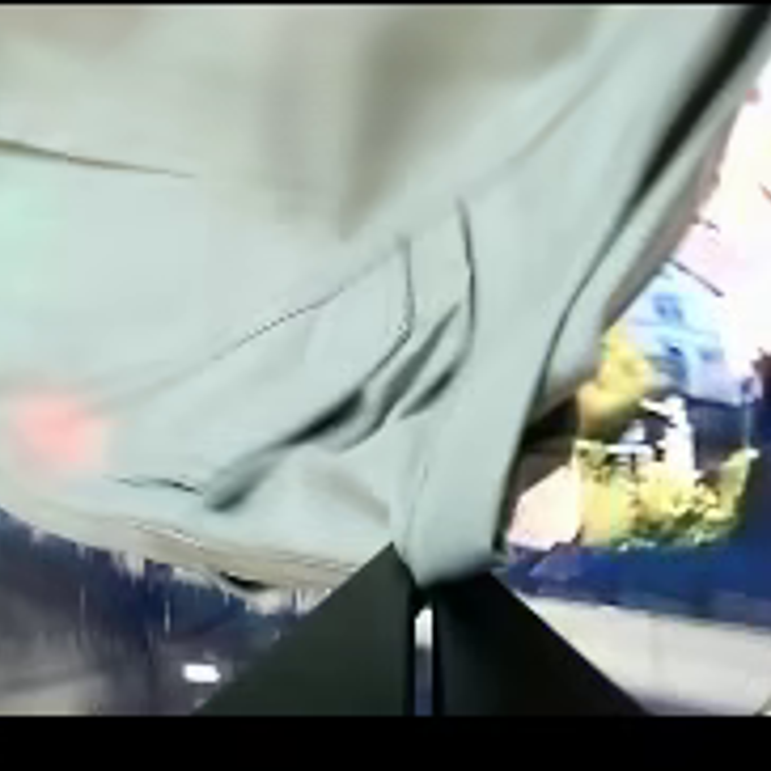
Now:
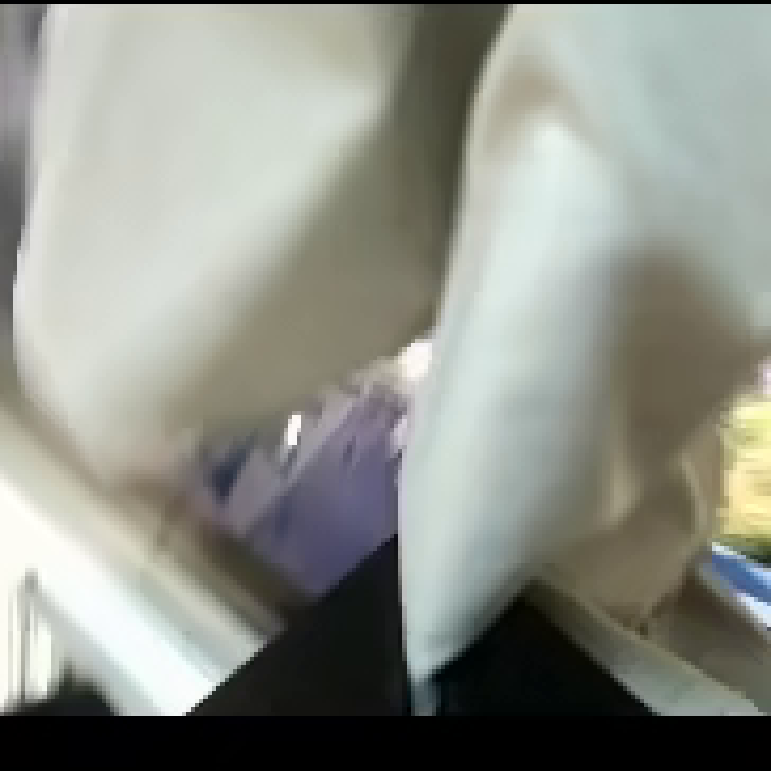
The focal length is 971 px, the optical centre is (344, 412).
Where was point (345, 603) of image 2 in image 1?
on the gripper
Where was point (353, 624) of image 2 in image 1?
on the gripper
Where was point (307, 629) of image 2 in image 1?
on the gripper
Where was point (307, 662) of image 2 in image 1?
on the gripper
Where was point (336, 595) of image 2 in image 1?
on the gripper
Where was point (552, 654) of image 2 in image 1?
on the gripper
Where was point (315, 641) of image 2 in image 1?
on the gripper
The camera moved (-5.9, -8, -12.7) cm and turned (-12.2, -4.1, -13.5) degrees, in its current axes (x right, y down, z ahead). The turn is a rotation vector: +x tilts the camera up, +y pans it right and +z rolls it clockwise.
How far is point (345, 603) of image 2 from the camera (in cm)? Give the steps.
Same point in image 1: it moves with the camera, so can't triangulate
Depth ≈ 13.6 cm
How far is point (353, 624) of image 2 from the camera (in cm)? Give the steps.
Same point in image 1: it moves with the camera, so can't triangulate
Depth ≈ 12.8 cm
